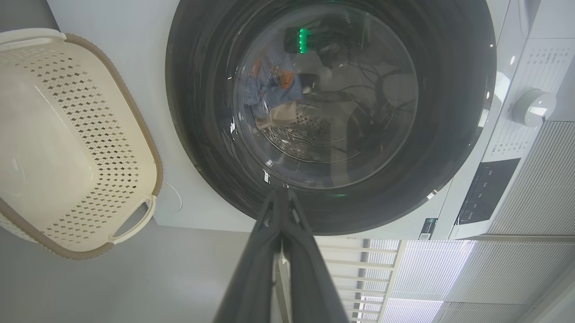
**Pick the nearer of the point at x=196, y=51 and the point at x=302, y=190.
A) the point at x=302, y=190 B) the point at x=196, y=51**
B

**The point at x=143, y=40 to the point at x=196, y=51, how far?
A) 229mm B) 52mm C) 109mm**
C

**What's the depth to the point at x=425, y=91?
A) 569mm B) 293mm**
B

**Tell me which of the point at x=158, y=97 and the point at x=212, y=37 sits nearer to the lens.
A) the point at x=212, y=37 B) the point at x=158, y=97**
A

**Which one is farther, camera-wise: the point at x=198, y=219 or the point at x=143, y=40?
A) the point at x=143, y=40 B) the point at x=198, y=219**
B

**Estimate the true distance between the point at x=212, y=37 and the point at x=158, y=97.
A) 91mm B) 490mm C) 279mm D) 159mm**
D

**Now find how far the point at x=302, y=190 is from the point at x=425, y=91.
A) 173mm B) 85mm C) 247mm D) 121mm**
C

